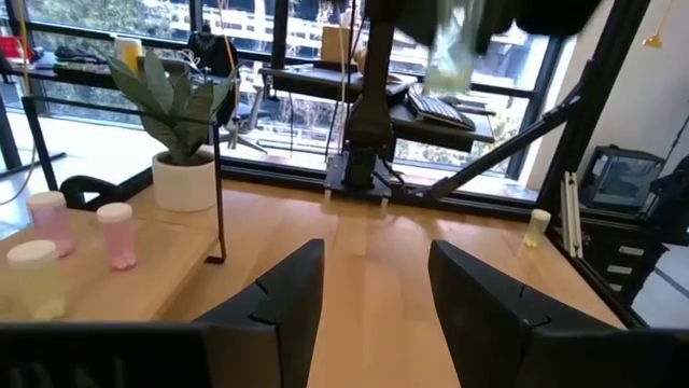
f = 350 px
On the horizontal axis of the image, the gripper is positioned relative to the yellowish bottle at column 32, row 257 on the right.
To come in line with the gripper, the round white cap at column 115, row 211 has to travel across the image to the right.
